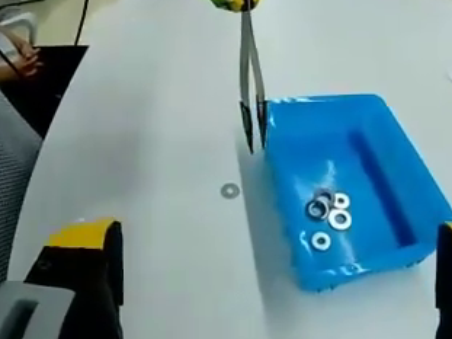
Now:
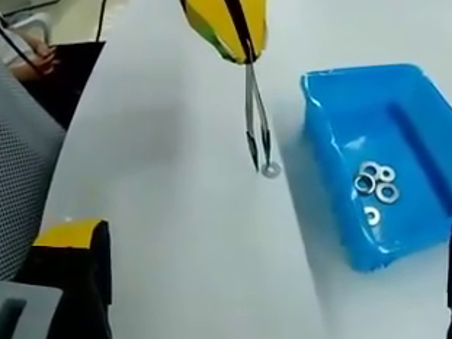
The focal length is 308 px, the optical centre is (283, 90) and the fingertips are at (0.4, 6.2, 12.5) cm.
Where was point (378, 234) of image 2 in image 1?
[328, 259]
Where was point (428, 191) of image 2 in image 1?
[382, 218]
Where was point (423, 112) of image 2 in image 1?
[382, 142]
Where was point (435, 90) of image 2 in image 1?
[394, 121]
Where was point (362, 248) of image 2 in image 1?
[311, 271]
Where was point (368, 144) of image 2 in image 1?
[324, 171]
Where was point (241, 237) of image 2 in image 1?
[200, 254]
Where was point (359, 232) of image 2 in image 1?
[309, 256]
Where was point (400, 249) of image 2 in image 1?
[349, 273]
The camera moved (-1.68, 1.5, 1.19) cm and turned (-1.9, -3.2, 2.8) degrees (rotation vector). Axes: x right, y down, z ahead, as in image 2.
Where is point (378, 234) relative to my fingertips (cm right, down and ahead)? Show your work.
Same point in image 1: (328, 259)
Lens distortion: too large to triangulate
Depth by eye: about 19.9 cm
Right of the camera: about 6.9 cm
Down from the camera: about 10.5 cm
From the fingertips = (right, down, depth) - fingertips = (6.9, 10.5, 19.9) - (0.4, 6.2, 12.5) = (6.5, 4.3, 7.4) cm
Would the fingertips close on that exact spot? no
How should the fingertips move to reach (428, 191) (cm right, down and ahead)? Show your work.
Same point in image 1: (382, 218)
Lens distortion: too large to triangulate
Depth by eye: about 22.9 cm
Right of the camera: about 12.2 cm
Down from the camera: about 8.5 cm
From the fingertips = (right, down, depth) - fingertips = (12.2, 8.5, 22.9) - (0.4, 6.2, 12.5) = (11.8, 2.3, 10.4) cm
Would the fingertips close on that exact spot? no
